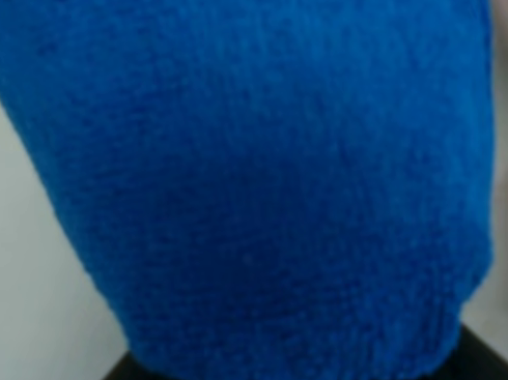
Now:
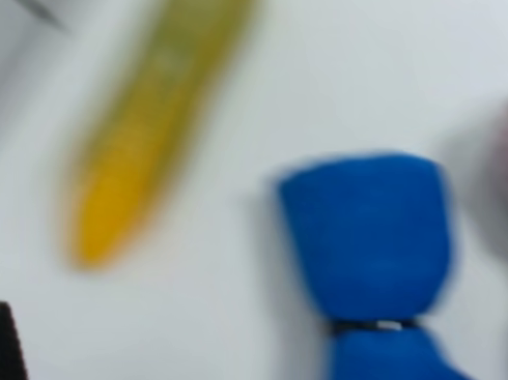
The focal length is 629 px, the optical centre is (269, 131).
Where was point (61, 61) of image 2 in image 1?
out of view
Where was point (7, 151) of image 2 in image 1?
out of view
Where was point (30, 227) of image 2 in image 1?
out of view
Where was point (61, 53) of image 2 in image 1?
out of view
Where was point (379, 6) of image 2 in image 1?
out of view
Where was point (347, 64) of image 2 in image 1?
out of view
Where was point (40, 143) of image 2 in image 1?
out of view
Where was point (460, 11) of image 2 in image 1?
out of view
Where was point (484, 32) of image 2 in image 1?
out of view
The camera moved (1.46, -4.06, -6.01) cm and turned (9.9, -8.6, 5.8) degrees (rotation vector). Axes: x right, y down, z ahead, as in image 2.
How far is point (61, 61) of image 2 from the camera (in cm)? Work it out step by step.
Match in image 1: out of view, so can't triangulate
Depth by eye ≈ 38.2 cm
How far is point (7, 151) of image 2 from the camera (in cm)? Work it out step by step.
Match in image 1: out of view, so can't triangulate
Depth by eye ≈ 36.6 cm
